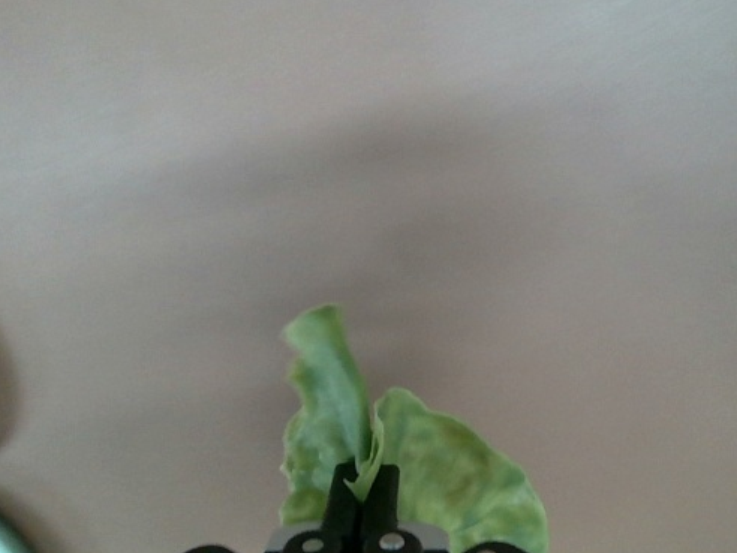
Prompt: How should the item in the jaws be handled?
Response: Hold it with a light grip, since the leaf is delicate and can tear or bruise.

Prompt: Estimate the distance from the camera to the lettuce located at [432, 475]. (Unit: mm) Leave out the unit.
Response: 163

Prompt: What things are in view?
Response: Lettuce leaf, black and grey gripper, pale surface, edge of a greenish object at lower left

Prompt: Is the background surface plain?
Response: Yes, the surface is plain, with only soft shadows on it.

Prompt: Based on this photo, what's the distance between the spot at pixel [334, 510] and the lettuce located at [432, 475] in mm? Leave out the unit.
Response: 40

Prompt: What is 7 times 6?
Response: 7 times 6 is 42.

